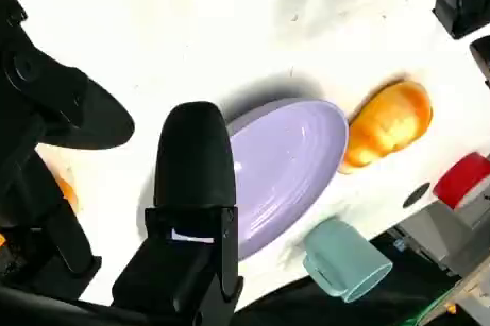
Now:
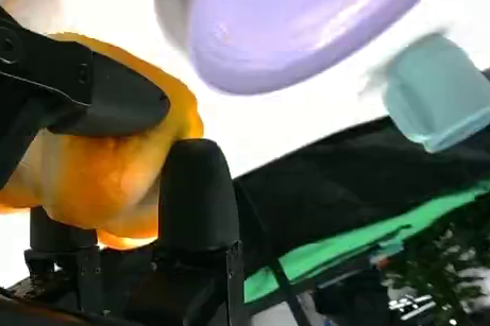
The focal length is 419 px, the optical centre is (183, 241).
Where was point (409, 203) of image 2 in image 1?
out of view
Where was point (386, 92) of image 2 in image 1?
[305, 259]
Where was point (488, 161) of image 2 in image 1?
[408, 302]
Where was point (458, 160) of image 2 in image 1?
[384, 303]
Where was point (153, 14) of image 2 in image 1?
[134, 228]
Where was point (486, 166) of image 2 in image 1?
[407, 306]
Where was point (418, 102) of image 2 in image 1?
[330, 266]
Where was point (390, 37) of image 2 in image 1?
[299, 223]
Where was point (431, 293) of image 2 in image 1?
out of view
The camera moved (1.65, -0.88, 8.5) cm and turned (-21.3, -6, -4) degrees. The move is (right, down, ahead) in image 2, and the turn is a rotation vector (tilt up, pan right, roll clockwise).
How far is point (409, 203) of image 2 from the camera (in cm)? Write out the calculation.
Match in image 1: out of view, so can't triangulate
Depth ≈ 91.0 cm
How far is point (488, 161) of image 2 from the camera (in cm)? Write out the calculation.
Match in image 1: (408, 302)
Lens distortion: too large to triangulate
Depth ≈ 92.7 cm
